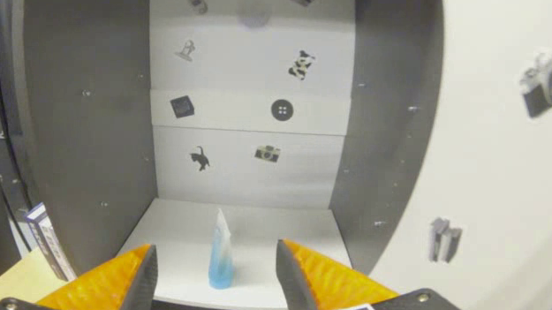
From the camera's viewpoint, the closer of the spot at <138, 231> and the spot at <330, 192> is the spot at <138, 231>.
Measured from the camera, the spot at <328, 70> is 46.6 centimeters away.
Out of the spot at <196, 15> and the spot at <268, 180>, the one further from the camera is the spot at <268, 180>.
The depth of the spot at <160, 93> is 46.3 centimeters.
Along the camera's viewing axis, the spot at <381, 257> is 31.4 centimeters out.
